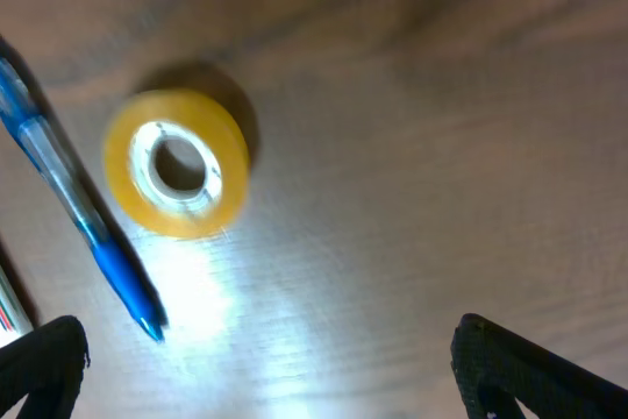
> Across and up/down, how far is the tape roll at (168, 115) from where the TCP is pointing?
left 3.5 centimetres, then up 4.5 centimetres
> how far sideways is the blue pen at (26, 122) from the tool tip
left 9.3 centimetres
> For the blue pen at (26, 122), give the up-or-down offset from the gripper's boresight in the wrist image.
up 4.1 centimetres
